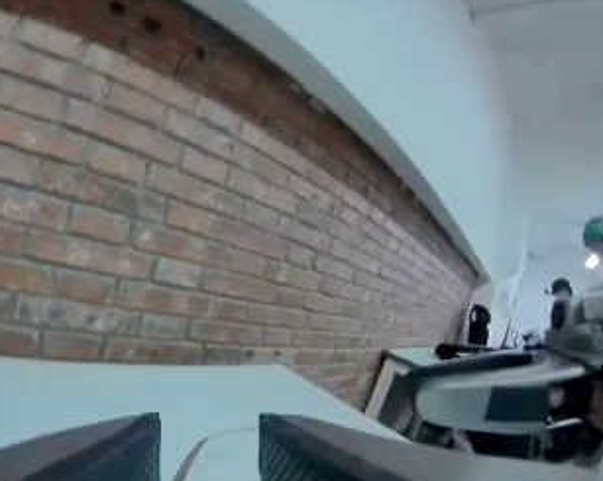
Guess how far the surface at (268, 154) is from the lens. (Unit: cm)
75.0 cm
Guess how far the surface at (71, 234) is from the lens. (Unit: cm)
41.9 cm
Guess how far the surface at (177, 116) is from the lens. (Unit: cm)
55.8 cm
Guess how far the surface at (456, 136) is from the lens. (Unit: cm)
143.9 cm
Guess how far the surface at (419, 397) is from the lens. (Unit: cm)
17.6 cm
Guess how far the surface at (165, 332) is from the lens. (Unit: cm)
58.1 cm
